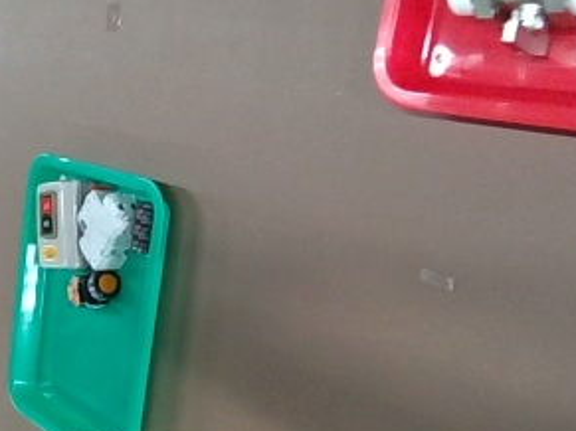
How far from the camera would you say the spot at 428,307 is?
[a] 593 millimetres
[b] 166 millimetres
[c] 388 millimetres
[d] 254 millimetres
a
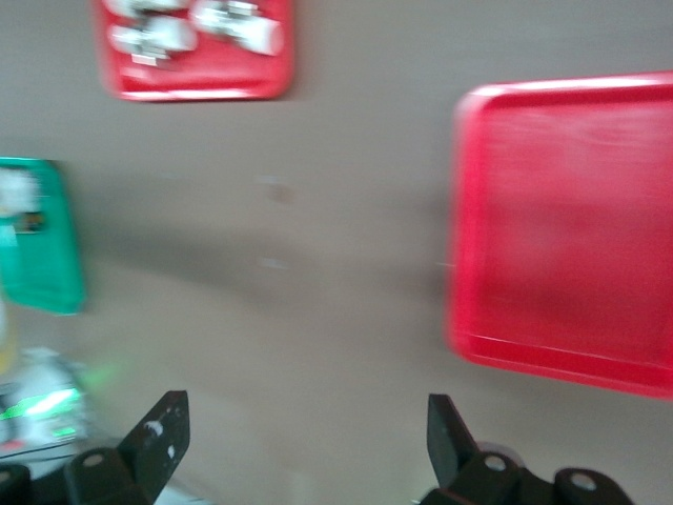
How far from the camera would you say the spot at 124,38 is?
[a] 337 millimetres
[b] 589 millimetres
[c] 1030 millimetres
b
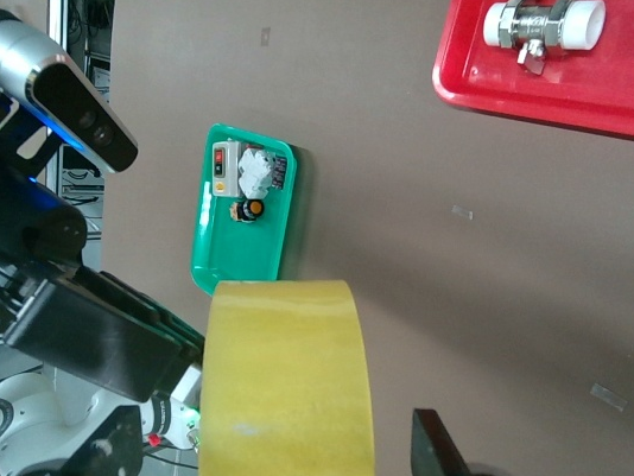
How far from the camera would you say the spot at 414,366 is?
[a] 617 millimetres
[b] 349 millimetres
a
